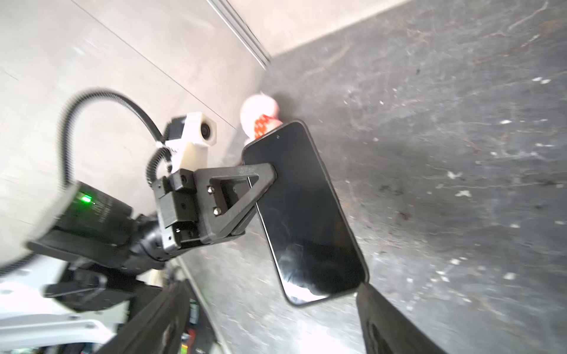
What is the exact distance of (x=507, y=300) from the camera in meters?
0.178

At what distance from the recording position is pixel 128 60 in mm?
542

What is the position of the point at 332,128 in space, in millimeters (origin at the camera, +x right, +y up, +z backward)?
(120, 92, -401)

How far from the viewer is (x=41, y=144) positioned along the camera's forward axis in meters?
0.471

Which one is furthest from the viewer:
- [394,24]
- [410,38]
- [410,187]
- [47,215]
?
[394,24]

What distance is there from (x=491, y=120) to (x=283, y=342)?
38.7 centimetres

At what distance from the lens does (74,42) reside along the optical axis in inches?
18.78

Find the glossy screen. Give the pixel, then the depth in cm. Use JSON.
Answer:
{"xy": [306, 214], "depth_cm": 17.7}

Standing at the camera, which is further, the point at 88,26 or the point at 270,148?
the point at 88,26

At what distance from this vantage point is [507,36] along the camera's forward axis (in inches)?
10.24

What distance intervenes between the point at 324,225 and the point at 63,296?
0.287 meters

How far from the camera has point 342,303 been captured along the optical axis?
0.868 ft

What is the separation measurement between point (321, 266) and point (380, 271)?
13.3 cm

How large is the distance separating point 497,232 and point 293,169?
0.701 feet

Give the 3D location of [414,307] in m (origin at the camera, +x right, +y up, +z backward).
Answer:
(0.155, -0.133, -0.216)

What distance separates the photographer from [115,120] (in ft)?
1.796

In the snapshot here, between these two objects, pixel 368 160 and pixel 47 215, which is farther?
pixel 368 160

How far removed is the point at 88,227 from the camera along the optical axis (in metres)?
0.185
